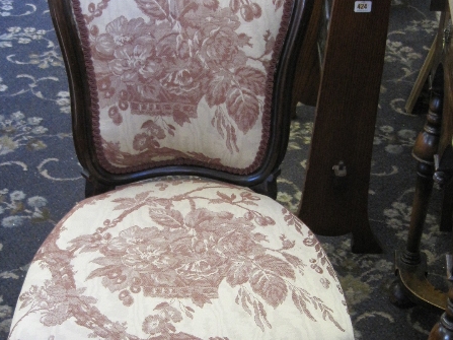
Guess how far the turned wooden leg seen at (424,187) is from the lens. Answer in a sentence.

Looking through the camera, the turned wooden leg seen at (424,187) is about 2.31 m away.

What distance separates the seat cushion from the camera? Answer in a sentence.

Seen from the camera, the seat cushion lies at a depth of 1.78 m.

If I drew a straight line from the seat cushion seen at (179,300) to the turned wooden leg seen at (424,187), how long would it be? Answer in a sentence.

The real-world distance between the seat cushion seen at (179,300) and the turned wooden leg seen at (424,187) is approximately 0.73 m.

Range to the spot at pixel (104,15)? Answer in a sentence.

Along the camera's viewing axis, the spot at pixel (104,15) is 1.88 m out.

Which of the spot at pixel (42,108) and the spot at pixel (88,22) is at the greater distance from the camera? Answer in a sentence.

Between the spot at pixel (42,108) and the spot at pixel (88,22), the object deeper in the scene is the spot at pixel (42,108).

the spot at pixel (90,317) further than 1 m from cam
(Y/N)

Y.

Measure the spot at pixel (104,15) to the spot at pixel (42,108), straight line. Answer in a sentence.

The spot at pixel (104,15) and the spot at pixel (42,108) sit about 1.16 m from each other.

